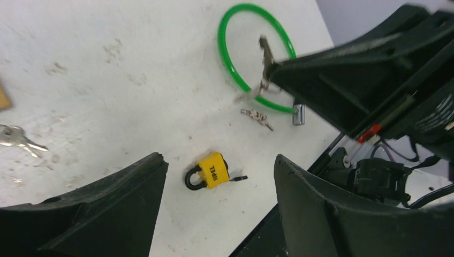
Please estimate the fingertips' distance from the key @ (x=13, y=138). 23.9 centimetres
